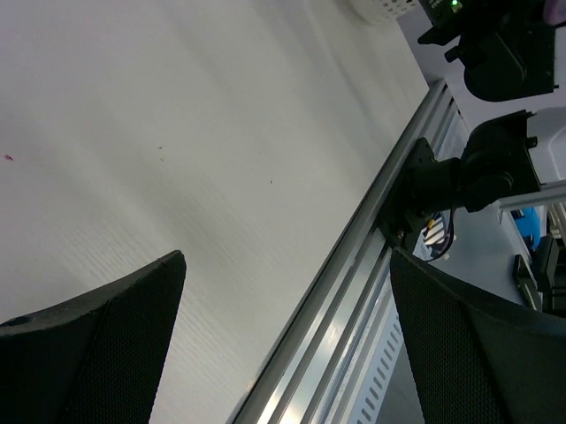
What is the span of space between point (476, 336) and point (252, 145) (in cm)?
24.4

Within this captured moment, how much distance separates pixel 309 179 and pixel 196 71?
0.457 feet

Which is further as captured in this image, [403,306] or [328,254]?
[328,254]

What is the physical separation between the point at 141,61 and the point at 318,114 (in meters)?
0.185

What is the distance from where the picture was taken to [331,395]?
0.302 m

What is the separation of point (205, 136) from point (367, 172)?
0.214 metres

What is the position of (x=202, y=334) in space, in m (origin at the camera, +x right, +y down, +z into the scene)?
(-0.058, 0.082, 0.234)

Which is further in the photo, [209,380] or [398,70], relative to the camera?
[398,70]

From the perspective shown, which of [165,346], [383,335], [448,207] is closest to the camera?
[165,346]

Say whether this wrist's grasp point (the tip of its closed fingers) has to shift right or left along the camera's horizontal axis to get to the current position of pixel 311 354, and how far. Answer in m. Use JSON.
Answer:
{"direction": "right", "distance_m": 0.022}

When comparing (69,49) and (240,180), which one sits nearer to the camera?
(69,49)

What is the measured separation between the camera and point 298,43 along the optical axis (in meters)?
0.365

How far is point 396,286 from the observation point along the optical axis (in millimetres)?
139

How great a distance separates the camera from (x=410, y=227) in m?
0.422

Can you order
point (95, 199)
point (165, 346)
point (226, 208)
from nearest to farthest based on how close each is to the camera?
point (165, 346)
point (95, 199)
point (226, 208)

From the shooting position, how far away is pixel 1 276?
0.552ft

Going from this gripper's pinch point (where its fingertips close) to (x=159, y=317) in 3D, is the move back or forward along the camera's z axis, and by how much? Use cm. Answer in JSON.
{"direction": "back", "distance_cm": 3.0}

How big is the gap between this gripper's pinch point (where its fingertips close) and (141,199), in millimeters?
121

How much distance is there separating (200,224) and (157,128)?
73mm

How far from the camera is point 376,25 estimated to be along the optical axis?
497 mm

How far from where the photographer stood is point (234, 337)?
0.250 m

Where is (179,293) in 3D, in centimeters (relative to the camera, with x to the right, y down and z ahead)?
(-4.4, 3.3, 14.0)

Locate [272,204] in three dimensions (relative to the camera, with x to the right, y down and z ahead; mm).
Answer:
(-13, -8, 298)

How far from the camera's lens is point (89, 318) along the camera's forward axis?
79 mm

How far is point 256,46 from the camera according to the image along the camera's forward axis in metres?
0.320

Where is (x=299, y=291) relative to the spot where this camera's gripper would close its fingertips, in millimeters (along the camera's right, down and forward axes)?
(11, 49, 151)

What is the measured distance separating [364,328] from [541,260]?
2.345 ft
